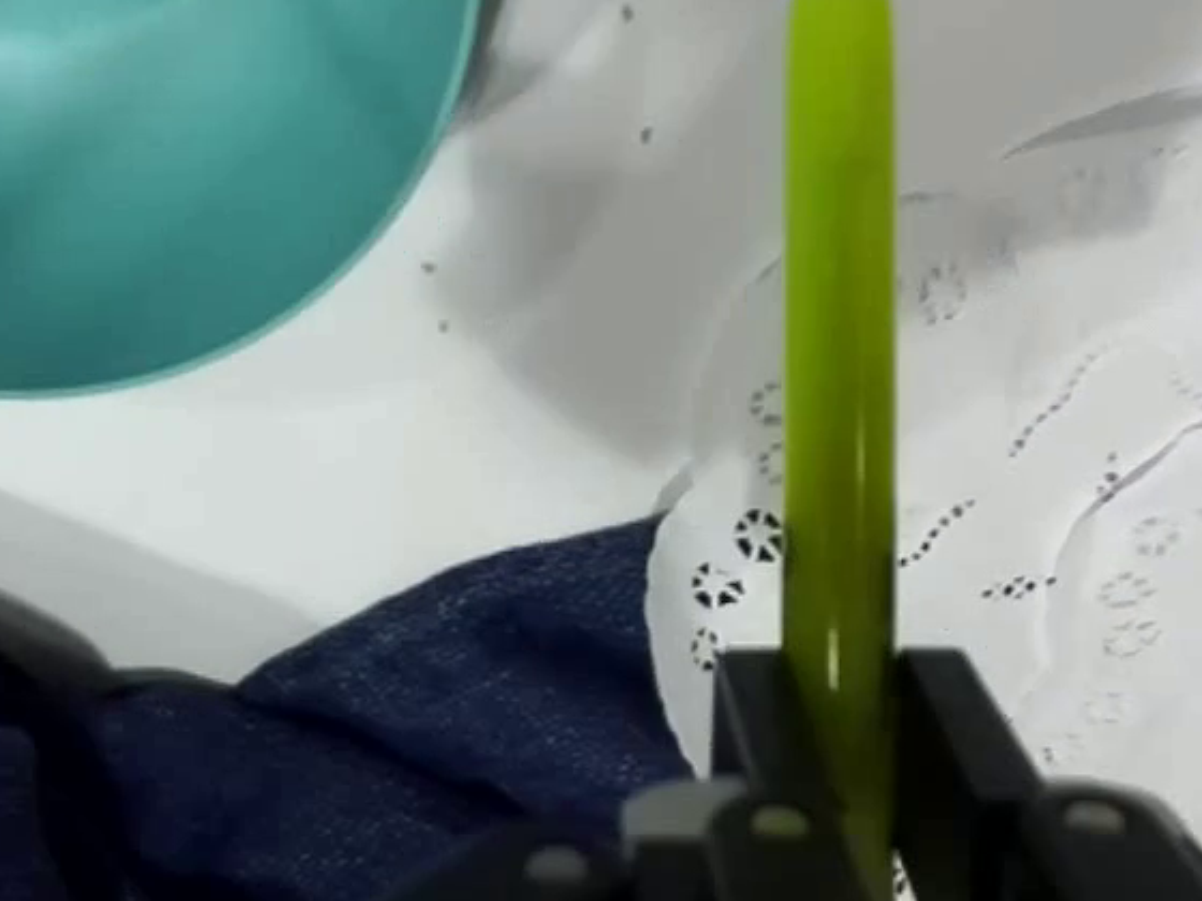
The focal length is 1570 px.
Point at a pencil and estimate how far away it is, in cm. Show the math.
Pixel: (840, 320)
Edges: (784, 431), (896, 431)
Size in the image = 896 - 784 = 112 px
Physical size ≈ 1.1 cm
Distance from the camera = focal length · physical size / size in the image = 1570 · 1.1 / 112 = 15.4 cm
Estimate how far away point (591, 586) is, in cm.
40.4
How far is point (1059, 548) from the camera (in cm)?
40.7
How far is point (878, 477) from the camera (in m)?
0.159
